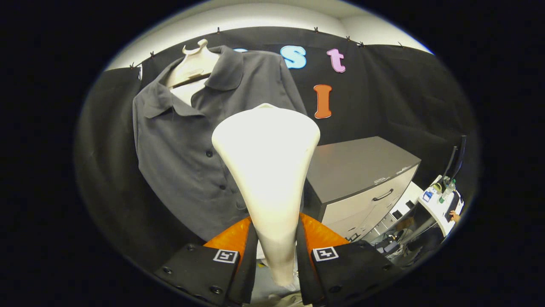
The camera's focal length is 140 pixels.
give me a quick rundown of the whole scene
Fisheye view over a gripper with orange parts and square markers, with a smooth pale object between its jaws. A dark collared shirt hangs on the left and a cabinet with a drawer stands on the right. Colorful letters are stuck on the black backdrop, and there's some clutter at the far right.
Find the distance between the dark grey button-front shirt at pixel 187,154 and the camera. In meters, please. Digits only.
0.262
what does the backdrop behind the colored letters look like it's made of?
Black fabric
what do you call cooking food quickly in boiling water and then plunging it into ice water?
Blanching
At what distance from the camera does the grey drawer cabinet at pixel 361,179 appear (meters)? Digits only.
0.371
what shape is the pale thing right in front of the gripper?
It's broad and rounded at the top and tapers to a narrow stem at the bottom.
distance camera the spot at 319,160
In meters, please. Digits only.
0.512
